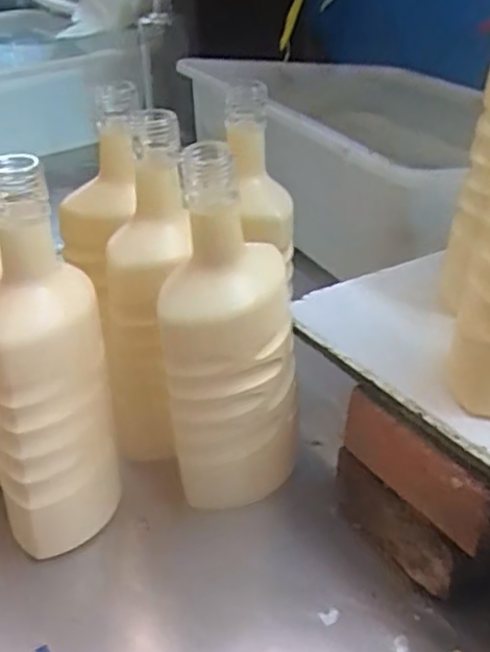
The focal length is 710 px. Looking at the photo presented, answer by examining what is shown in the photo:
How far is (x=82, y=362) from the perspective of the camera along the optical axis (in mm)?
427

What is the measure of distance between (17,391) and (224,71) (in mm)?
562

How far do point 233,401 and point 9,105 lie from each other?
66.3 centimetres

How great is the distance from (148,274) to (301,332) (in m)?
0.113

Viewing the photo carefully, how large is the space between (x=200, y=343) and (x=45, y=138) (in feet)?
2.390

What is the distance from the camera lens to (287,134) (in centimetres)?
55.8

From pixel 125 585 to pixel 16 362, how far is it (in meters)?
0.169

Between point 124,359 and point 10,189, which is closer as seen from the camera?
point 10,189

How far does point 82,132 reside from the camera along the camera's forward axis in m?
1.042

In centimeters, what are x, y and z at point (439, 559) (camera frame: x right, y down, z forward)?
(11.8, 14.2, 43.4)

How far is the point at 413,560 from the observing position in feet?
1.488

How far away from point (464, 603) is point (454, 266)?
21.6cm

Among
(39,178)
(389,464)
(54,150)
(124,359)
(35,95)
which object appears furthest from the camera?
(54,150)

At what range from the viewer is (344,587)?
0.460 m

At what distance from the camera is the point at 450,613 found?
443 mm

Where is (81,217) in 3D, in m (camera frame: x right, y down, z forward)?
(-0.119, -0.079, 0.514)

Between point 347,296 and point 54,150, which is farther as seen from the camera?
point 54,150

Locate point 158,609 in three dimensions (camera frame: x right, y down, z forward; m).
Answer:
(-0.054, 0.179, 0.446)

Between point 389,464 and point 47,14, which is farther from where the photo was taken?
point 47,14

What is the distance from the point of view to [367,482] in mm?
486

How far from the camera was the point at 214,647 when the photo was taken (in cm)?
42.5

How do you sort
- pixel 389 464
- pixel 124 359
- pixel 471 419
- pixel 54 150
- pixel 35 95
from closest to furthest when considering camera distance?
pixel 471 419, pixel 389 464, pixel 124 359, pixel 35 95, pixel 54 150

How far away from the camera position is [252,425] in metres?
0.470
